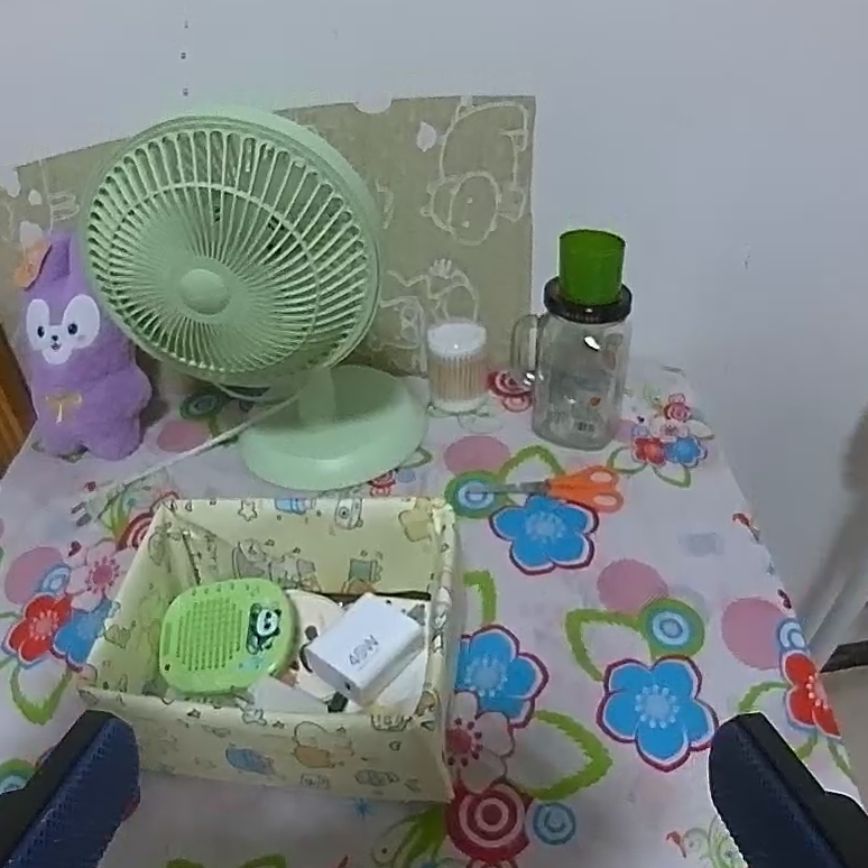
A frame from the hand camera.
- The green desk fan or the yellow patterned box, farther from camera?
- The yellow patterned box.
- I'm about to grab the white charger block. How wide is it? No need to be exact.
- ~0.06 m.
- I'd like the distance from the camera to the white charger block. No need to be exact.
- ~0.41 m.
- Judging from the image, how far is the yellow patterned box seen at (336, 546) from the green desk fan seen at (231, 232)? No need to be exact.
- ~0.21 m.
